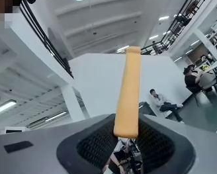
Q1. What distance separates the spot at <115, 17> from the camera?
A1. Around 530.6 centimetres.

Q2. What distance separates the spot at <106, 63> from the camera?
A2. Around 356.0 centimetres.

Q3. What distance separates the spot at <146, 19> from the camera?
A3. Around 584.8 centimetres.

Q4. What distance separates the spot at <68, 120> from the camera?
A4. Around 496.8 centimetres.

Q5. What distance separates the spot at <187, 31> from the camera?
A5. Around 353.5 centimetres.

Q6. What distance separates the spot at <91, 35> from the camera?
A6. Around 587.9 centimetres.

